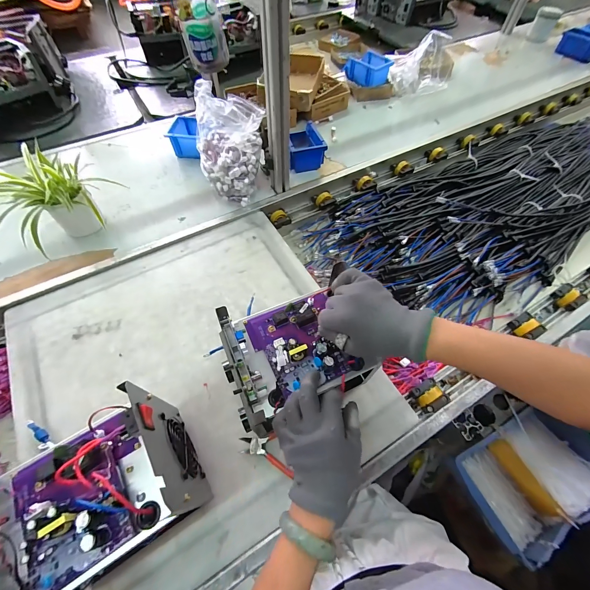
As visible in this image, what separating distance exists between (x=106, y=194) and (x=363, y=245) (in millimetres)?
706

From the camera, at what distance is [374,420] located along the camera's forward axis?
1.653 feet

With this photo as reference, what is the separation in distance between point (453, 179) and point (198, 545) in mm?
1054

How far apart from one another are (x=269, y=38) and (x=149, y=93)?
30.31 inches

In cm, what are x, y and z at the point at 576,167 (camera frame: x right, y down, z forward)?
(89.9, -40.7, 92.7)

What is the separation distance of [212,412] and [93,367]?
249mm

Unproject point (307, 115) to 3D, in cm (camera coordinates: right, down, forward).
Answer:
(4.1, -57.6, 93.0)

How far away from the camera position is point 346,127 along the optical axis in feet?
3.067

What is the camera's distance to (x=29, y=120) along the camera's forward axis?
93.2cm

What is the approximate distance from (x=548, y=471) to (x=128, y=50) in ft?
6.115

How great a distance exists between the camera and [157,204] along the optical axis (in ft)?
2.526

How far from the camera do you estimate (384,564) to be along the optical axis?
403mm

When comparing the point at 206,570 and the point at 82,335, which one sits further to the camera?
the point at 82,335

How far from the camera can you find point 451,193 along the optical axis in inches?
34.38

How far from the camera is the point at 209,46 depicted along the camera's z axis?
43.1 centimetres

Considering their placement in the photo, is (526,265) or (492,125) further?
(492,125)

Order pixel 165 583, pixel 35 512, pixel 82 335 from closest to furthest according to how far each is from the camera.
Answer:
pixel 35 512, pixel 165 583, pixel 82 335

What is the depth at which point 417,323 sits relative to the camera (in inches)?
12.78

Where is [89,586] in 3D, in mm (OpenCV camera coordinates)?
(-240, 341, 340)

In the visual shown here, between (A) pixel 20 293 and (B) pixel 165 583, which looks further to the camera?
(A) pixel 20 293

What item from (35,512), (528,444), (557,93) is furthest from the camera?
(557,93)

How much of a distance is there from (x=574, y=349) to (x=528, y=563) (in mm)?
330

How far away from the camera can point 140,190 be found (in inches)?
31.27
